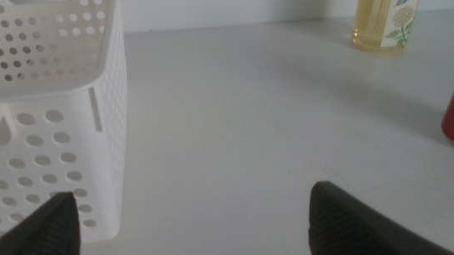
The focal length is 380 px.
**Question:** how much do we shift the wrist sideways to center the fingers on the dustbin at (43, 91)
Tell me briefly.
**Answer:** Around 76 millimetres left.

**Question:** In the wrist cam, what up/down offset separates the end effector's pointing axis from the dustbin at (43, 91)? Tell me briefly.
**Answer:** About 14 millimetres up.

**Question:** Compute the distance along the gripper's forward axis from the finger tips to the dustbin at (43, 91). Tell me briefly.
**Answer:** It's 85 millimetres.

